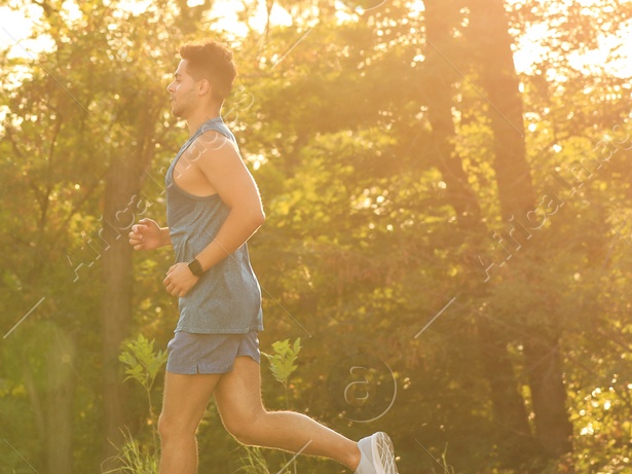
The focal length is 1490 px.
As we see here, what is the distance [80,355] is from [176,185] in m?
14.4

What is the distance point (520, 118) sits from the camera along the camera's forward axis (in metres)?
19.4

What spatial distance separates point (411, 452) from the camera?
18971mm

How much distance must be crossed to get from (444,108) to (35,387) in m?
6.58

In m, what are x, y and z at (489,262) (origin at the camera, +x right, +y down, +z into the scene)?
(1.98, 0.29, 17.43)

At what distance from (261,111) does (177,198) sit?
46.9 ft

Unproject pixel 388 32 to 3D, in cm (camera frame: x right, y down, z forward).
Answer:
(98, -278, 2034)

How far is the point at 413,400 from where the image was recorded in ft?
61.4

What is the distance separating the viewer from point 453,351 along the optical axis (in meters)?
17.8

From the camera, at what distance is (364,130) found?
66.0 feet

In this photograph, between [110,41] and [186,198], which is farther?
[110,41]

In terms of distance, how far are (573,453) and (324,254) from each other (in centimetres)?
377

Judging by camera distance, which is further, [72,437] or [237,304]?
[72,437]

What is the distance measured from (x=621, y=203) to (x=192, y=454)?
42.8 feet

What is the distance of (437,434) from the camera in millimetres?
18965

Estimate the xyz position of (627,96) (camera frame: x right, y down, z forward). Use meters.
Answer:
(3.90, -1.78, 19.24)

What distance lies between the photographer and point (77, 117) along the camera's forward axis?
2002cm

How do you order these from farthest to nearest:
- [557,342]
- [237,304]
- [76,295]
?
[76,295], [557,342], [237,304]

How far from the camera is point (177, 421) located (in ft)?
20.0

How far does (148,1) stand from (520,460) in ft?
26.4

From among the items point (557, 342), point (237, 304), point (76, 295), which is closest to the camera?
point (237, 304)

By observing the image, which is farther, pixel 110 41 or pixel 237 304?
pixel 110 41

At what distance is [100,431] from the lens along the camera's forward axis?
20.6 meters
